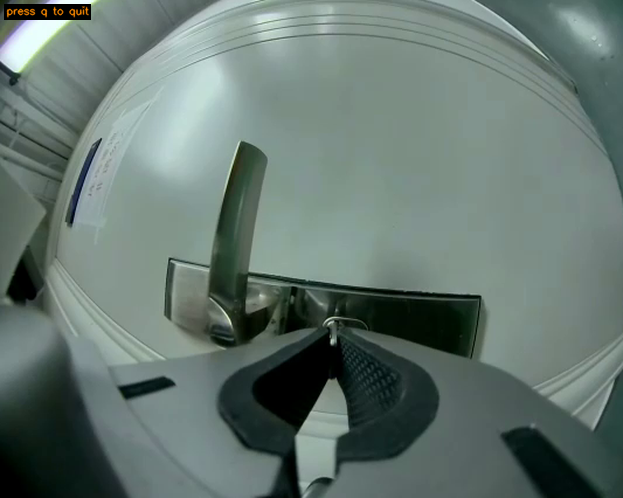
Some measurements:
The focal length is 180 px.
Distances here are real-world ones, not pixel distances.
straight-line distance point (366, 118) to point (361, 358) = 0.231 meters.
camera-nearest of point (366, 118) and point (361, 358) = Point (361, 358).
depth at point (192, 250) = 0.184 meters.
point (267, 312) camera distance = 0.142 meters.
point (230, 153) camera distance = 0.194 meters.
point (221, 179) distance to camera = 0.190 meters.
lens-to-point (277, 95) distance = 0.199 meters.
